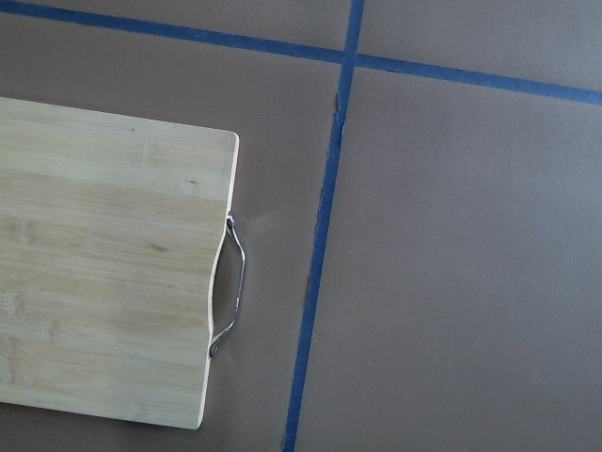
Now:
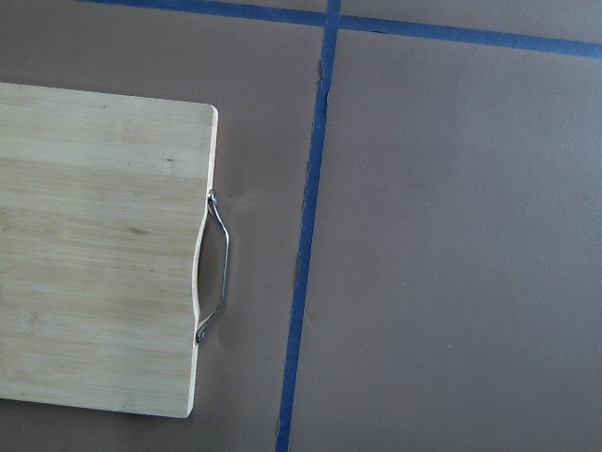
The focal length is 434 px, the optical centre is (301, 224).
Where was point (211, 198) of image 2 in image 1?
[230, 219]
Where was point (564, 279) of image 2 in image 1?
[558, 307]
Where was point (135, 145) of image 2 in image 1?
[161, 167]
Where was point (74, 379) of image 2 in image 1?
[89, 388]
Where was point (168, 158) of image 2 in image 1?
[191, 180]
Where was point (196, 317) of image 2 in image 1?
[210, 332]
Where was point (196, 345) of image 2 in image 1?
[208, 358]
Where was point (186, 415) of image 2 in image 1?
[197, 427]
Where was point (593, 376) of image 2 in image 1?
[582, 400]
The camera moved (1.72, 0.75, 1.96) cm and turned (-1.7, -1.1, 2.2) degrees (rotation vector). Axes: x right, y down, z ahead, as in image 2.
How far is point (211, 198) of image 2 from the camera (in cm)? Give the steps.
Match in image 1: (230, 219)
Lens distortion: small
With the camera's turn undone = (230, 219) rotated by (1.7, 1.1, -2.2) degrees = (238, 209)
Disparity in x = 238 − 211 = 27 px
Pixels from centre = 238 − 301 = -63 px
Depth = (focal length × move right − pixels from centre × move ahead) ÷ disparity = (434 × 1.72 − (-63) × 1.96) ÷ 27 = (746.48 − (-123.48)) ÷ 27 = 869.96 ÷ 27 = 32.2 cm
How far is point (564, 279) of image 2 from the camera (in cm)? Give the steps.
Match in image 1: (558, 307)
Lens distortion: small
With the camera's turn undone = (558, 307) rotated by (1.7, 1.1, -2.2) degrees = (571, 284)
Disparity in x = 571 − 564 = 7 px, too small to triangulate
Estimated depth ≈ 34.1 cm
